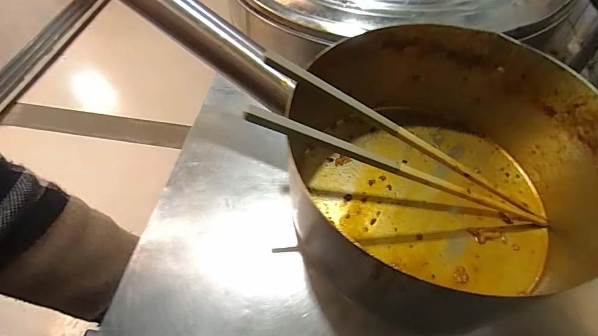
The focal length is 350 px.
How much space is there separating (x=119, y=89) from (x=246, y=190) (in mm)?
2518

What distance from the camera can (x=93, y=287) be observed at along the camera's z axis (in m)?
0.30

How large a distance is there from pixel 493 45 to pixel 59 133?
1.61m

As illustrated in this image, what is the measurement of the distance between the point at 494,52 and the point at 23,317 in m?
1.30

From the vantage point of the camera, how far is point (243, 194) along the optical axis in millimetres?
281

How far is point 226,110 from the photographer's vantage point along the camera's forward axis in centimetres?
33.7

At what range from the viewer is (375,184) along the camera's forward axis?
0.28m

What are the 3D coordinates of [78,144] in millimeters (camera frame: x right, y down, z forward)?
(-889, -96, 1402)

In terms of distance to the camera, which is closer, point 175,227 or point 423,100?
point 175,227

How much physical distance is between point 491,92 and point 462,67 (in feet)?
0.10

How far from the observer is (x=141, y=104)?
2480mm

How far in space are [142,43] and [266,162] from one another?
7.690 ft

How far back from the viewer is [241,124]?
32.8 centimetres

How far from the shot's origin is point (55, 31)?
183.2cm

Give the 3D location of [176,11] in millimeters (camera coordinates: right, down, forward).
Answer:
(-92, -117, 260)

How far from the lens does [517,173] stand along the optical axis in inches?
11.37

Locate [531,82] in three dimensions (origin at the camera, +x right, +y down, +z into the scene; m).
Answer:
(0.173, -0.063, 0.257)

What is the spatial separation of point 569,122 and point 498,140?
0.200ft

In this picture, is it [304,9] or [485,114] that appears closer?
[485,114]

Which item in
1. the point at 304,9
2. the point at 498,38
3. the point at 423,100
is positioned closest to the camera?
the point at 498,38

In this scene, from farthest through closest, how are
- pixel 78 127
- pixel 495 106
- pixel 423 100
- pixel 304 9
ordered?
pixel 78 127
pixel 304 9
pixel 423 100
pixel 495 106

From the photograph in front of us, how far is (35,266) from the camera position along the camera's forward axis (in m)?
0.28

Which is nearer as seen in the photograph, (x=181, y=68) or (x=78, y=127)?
(x=78, y=127)
